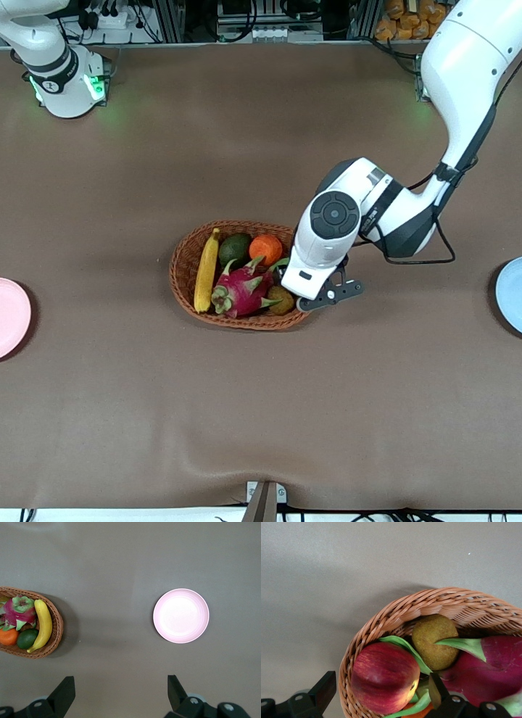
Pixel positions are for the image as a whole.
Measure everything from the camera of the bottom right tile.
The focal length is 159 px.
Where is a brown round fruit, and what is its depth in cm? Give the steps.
Position in the image: (435, 641)
Opposite edges: (424, 617), (450, 664)
Size in the image = sqrt((450 - 424)^2 + (664 - 617)^2) = 54 px
Physical size ≈ 6.1 cm
Depth = focal length * physical size / size in the image = 159 * 6.1 / 54 = 18.0 cm
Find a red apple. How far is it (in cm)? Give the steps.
Position in the image: (383, 677)
Opposite edges: (364, 707), (403, 649)
Size in the image = sqrt((403 - 364)^2 + (707 - 649)^2) = 70 px
Physical size ≈ 6.8 cm
Depth = focal length * physical size / size in the image = 159 * 6.8 / 70 = 15.4 cm
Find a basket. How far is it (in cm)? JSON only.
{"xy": [395, 610], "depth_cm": 16.3}
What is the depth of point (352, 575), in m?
0.217
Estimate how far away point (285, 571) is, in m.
0.215
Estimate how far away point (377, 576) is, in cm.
21.7
